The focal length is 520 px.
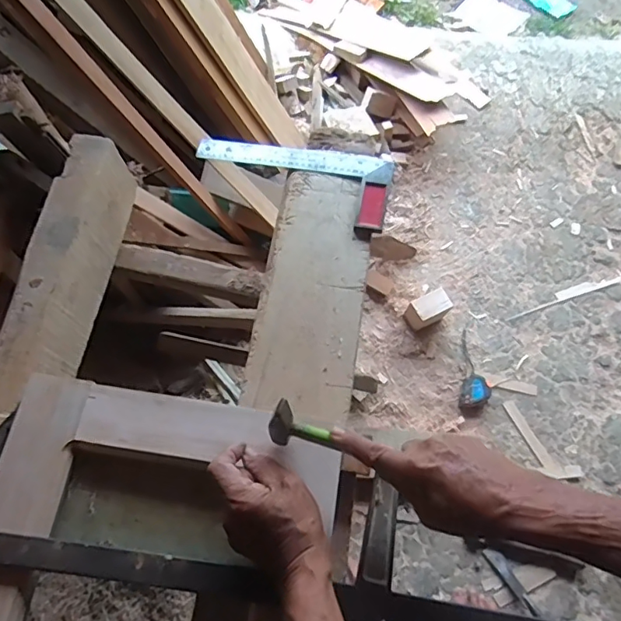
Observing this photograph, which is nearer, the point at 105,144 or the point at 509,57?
the point at 105,144

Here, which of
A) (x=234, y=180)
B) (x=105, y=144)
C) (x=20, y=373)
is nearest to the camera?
(x=20, y=373)

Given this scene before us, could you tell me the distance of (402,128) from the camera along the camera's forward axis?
1.595 m

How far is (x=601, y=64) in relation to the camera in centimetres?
170.2

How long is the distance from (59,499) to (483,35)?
77.48 inches

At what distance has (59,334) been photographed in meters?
0.710

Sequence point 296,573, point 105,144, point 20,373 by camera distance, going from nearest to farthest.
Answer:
1. point 296,573
2. point 20,373
3. point 105,144

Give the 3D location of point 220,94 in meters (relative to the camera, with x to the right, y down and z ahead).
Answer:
(-0.203, -0.487, 1.166)

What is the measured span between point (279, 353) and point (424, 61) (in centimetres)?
125.1

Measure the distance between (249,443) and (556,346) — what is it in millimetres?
1128

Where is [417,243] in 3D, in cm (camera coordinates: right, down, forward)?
(31.1, -19.3, 149.9)

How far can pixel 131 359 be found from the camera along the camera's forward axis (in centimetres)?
125.7

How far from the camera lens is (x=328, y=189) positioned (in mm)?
755

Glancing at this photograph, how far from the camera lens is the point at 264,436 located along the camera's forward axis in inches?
20.82

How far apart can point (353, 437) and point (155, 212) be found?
0.784 metres

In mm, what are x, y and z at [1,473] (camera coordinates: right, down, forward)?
(-316, 166, 527)

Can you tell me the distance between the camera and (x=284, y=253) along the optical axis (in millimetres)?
716

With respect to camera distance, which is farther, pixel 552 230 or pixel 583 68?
pixel 583 68

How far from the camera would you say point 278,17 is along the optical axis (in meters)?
1.843

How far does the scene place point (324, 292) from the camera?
69.7 cm

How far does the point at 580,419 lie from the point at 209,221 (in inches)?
41.17

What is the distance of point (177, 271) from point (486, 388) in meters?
0.860

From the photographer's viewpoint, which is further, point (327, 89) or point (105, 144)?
point (327, 89)
